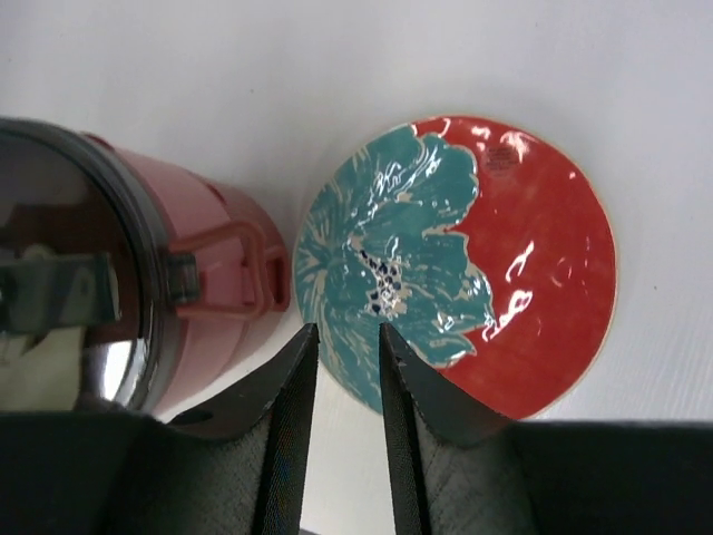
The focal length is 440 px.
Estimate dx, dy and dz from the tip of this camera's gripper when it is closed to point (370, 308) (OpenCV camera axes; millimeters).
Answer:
(14, 6, 167)

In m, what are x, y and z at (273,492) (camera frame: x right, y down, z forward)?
(-0.013, 0.035, 0.069)

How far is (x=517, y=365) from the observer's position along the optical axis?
0.298 metres

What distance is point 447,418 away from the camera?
7.4 cm

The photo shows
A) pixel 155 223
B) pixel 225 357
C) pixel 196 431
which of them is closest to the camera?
pixel 196 431

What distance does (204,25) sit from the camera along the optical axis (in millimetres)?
335

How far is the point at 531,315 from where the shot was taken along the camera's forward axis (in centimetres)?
29.7

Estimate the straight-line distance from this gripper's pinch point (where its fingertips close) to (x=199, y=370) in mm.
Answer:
92

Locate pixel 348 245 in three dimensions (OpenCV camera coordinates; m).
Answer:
(-0.006, -0.018, 0.314)

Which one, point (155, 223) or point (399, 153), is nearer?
point (155, 223)

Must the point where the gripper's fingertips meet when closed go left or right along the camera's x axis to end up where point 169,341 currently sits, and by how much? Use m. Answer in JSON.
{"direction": "left", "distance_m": 0.067}

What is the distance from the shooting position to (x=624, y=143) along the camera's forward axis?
0.965 ft

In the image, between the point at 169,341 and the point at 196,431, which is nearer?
the point at 196,431

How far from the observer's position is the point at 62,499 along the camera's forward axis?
3.0cm

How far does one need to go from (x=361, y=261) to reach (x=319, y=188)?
0.064 metres

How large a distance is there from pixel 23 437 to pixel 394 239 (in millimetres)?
285

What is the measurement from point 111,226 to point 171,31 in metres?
0.255

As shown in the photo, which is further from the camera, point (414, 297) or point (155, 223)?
point (414, 297)

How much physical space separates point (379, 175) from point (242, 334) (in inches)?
5.65

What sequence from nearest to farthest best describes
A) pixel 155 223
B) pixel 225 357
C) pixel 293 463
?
1. pixel 293 463
2. pixel 155 223
3. pixel 225 357

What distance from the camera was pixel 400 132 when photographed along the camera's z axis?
291mm

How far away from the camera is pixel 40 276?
0.139 metres

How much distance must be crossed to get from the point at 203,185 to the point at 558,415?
282mm

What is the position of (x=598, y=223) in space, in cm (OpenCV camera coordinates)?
(15.5, -3.1, 27.7)

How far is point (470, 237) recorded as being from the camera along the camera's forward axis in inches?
11.94

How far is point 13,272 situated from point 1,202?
2.70 inches

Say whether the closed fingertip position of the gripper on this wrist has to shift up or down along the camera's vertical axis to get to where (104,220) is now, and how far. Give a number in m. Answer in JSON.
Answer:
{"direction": "up", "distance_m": 0.039}
